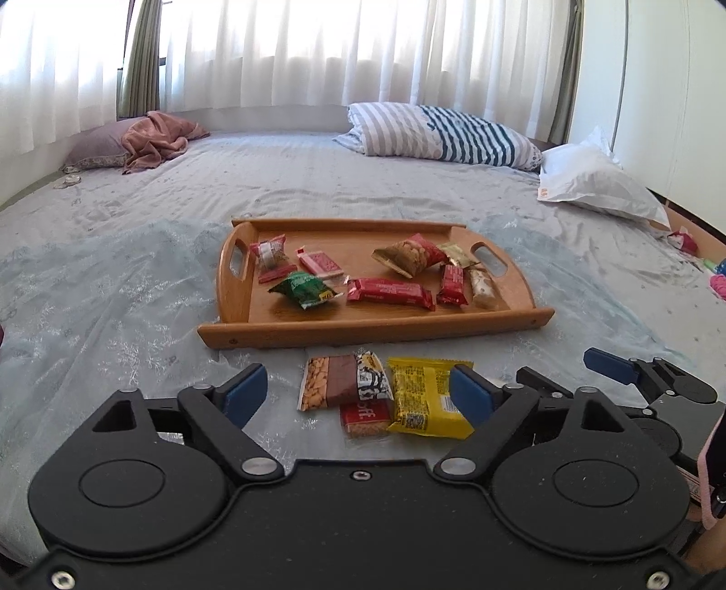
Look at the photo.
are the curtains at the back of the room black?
no, the curtains across the back are white and sheer.
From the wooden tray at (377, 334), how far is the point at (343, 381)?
7.4 cm
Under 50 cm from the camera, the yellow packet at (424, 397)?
yep
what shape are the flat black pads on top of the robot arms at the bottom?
round
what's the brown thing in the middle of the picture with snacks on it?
a wooden serving tray
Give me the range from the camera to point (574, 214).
86.2 cm
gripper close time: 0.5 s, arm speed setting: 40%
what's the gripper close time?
0.5 s
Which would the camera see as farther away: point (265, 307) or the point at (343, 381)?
point (265, 307)
